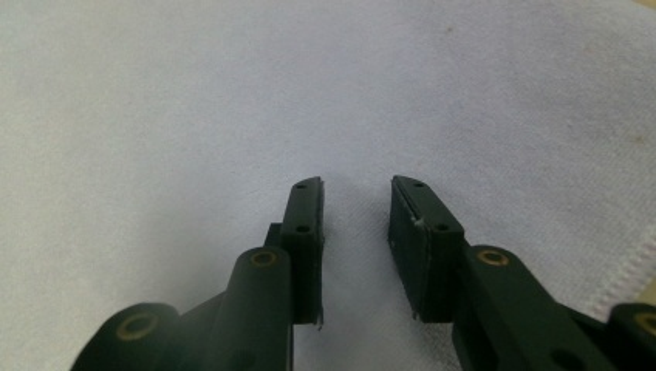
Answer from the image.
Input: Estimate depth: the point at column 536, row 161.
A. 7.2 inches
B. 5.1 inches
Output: B
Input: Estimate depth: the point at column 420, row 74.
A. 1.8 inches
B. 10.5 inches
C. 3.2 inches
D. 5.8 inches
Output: D
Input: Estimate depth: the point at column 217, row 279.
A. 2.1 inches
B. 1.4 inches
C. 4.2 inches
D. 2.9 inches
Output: C
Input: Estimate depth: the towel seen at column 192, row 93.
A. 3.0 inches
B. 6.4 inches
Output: B
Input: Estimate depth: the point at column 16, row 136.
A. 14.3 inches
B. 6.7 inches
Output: B
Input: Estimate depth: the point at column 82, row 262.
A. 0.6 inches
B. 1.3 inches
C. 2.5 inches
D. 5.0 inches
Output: D
